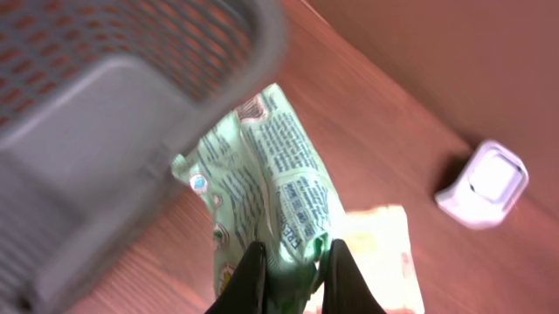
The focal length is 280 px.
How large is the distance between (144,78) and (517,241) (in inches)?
29.13

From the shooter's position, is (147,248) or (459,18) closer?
(147,248)

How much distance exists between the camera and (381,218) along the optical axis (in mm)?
480

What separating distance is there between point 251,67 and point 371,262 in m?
0.364

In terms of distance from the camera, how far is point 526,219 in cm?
56.3

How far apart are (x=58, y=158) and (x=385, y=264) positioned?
505 mm

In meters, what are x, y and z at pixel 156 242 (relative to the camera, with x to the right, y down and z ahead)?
(-0.181, 0.124, 0.413)

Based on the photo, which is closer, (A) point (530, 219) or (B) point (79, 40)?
(B) point (79, 40)

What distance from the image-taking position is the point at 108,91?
0.430 m

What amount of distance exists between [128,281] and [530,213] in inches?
29.22

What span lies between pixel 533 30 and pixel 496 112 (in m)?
0.156

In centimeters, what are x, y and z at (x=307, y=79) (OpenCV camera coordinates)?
(5.1, -15.1, 54.9)

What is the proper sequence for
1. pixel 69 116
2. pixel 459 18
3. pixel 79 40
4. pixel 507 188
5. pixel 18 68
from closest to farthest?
1. pixel 18 68
2. pixel 79 40
3. pixel 69 116
4. pixel 459 18
5. pixel 507 188

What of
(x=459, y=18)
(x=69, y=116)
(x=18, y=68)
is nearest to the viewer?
(x=18, y=68)

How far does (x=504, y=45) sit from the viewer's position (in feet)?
1.407

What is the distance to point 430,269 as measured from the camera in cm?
49.0

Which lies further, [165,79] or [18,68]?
[165,79]

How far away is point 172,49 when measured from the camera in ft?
1.292

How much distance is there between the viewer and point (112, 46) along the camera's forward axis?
42.3cm

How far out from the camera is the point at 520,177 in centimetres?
48.0

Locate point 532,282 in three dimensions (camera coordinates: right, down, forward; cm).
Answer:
(47.0, 23.3, 52.4)

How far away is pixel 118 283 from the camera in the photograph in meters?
0.388

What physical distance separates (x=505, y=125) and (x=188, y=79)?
1.835 ft
